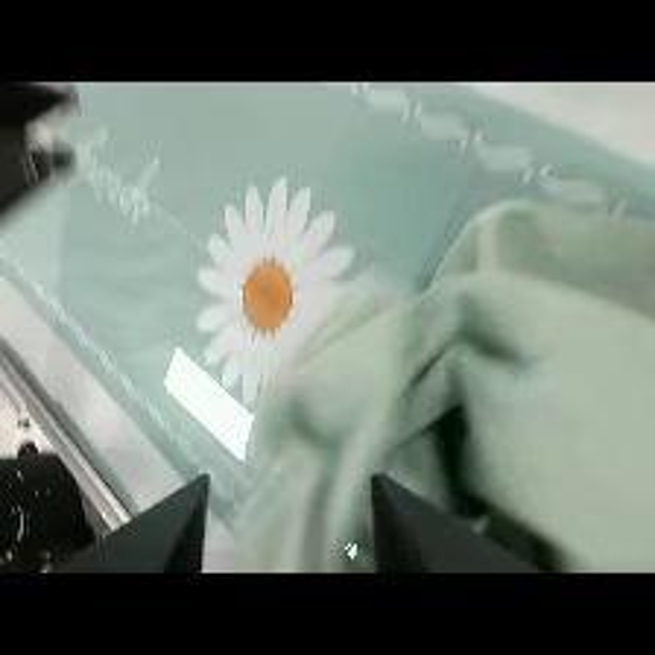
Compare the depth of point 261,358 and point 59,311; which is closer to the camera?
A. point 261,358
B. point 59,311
A
